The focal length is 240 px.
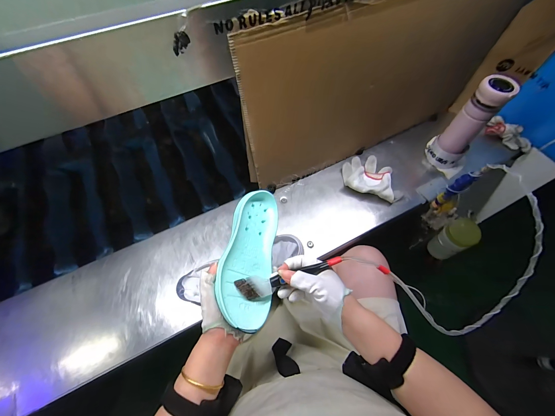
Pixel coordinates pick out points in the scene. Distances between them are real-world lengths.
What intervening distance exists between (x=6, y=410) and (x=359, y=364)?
0.624 meters

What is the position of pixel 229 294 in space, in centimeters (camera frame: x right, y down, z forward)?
(-7.2, 12.8, 36.2)

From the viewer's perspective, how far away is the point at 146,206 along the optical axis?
728 mm

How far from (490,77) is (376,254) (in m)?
0.438

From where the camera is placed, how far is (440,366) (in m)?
0.320

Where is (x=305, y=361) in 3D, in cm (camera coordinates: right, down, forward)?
(5.0, 27.5, 43.6)

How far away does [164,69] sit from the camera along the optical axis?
310 millimetres

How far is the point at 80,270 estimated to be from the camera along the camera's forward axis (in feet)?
1.804

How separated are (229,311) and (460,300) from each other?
1.074 meters

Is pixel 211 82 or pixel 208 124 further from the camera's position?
pixel 208 124

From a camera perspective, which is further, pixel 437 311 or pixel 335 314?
pixel 437 311

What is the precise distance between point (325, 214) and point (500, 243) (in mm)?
595

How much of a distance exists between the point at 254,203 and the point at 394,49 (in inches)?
14.91

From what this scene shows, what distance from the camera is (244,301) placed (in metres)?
0.368

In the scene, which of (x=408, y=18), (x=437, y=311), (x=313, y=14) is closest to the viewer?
(x=313, y=14)

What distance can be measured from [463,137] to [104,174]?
39.56 inches

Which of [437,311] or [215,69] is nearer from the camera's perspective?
[215,69]

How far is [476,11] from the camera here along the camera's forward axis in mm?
474

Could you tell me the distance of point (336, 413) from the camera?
10.14 inches

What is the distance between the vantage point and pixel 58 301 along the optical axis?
1.710ft

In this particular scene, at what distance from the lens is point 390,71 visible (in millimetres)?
492

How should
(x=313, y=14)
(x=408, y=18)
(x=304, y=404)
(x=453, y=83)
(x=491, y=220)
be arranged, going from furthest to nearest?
1. (x=491, y=220)
2. (x=453, y=83)
3. (x=408, y=18)
4. (x=313, y=14)
5. (x=304, y=404)

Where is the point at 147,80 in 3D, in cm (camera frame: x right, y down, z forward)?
(-16.6, -16.3, 31.2)
